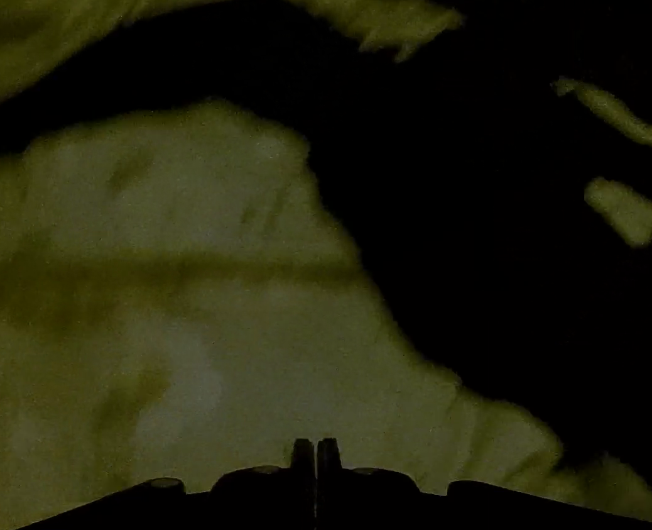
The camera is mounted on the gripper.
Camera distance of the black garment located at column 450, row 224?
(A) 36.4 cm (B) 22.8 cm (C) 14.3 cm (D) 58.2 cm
(A)
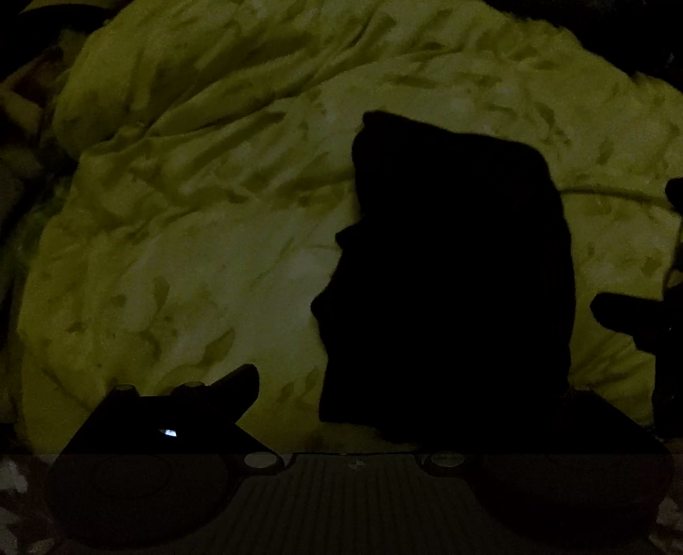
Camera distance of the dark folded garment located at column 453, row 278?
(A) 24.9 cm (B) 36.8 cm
(A)
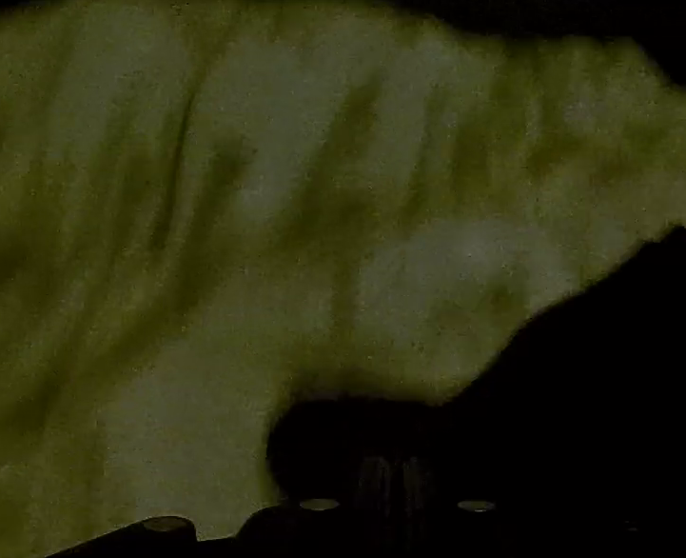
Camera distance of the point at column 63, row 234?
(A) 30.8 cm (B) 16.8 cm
(A)
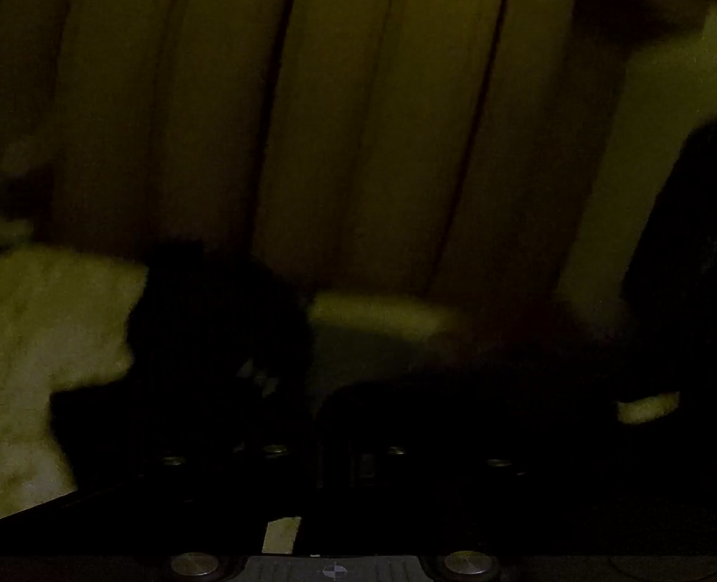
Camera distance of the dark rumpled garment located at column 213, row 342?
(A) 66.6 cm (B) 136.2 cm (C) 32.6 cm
(A)
